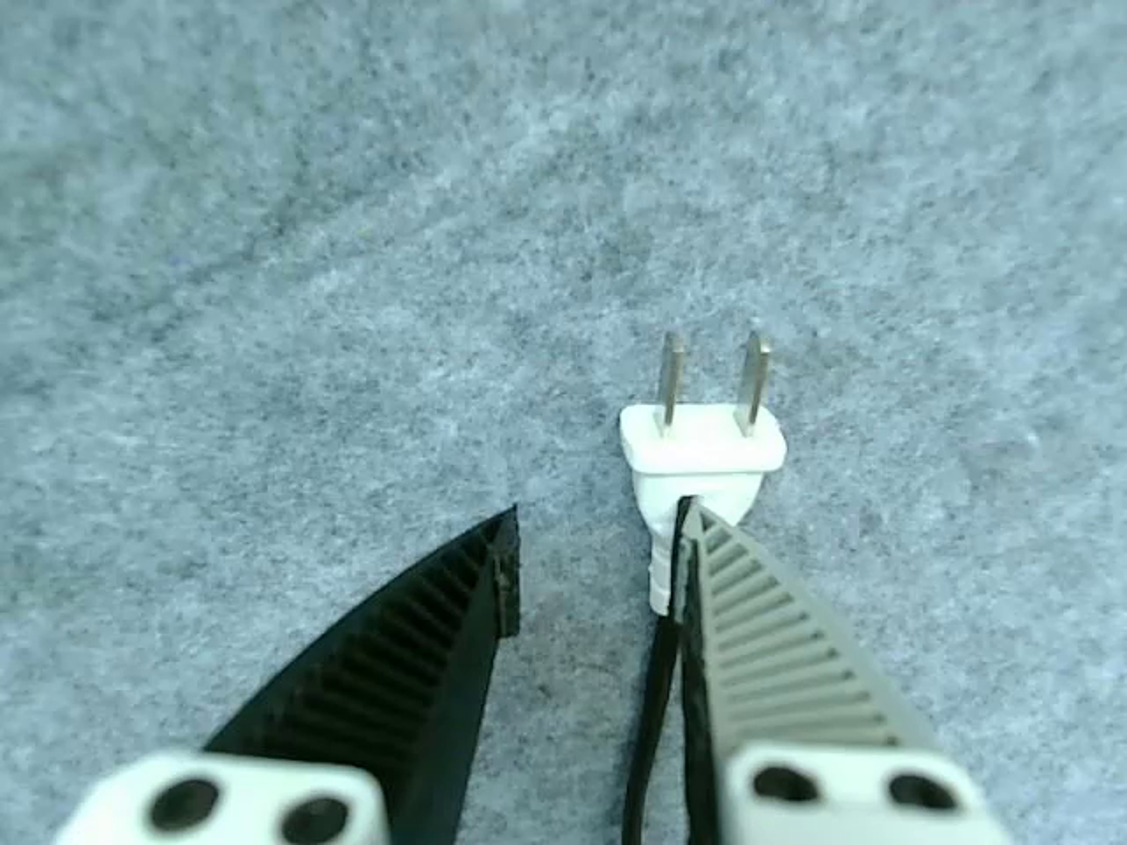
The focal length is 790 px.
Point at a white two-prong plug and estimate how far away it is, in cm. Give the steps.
Position in the image: (710, 453)
Edges: (633, 479), (784, 453)
Size in the image = sqrt((784 - 633)^2 + (479 - 453)^2) = 153 px
True size: about 2.3 cm
Distance from the camera = focal length * true size / size in the image = 790 * 2.3 / 153 = 11.9 cm
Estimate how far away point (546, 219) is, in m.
0.107
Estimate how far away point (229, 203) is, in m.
0.102
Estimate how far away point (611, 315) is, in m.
0.114
